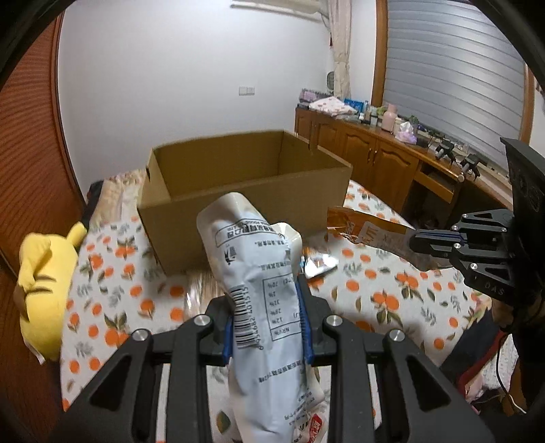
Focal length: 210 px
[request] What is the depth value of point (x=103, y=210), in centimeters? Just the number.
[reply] 68.8
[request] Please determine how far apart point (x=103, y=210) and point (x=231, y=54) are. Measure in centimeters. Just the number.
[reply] 179.4
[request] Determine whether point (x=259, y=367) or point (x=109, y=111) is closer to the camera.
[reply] point (x=259, y=367)
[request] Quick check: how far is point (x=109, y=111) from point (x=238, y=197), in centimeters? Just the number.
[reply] 216.2
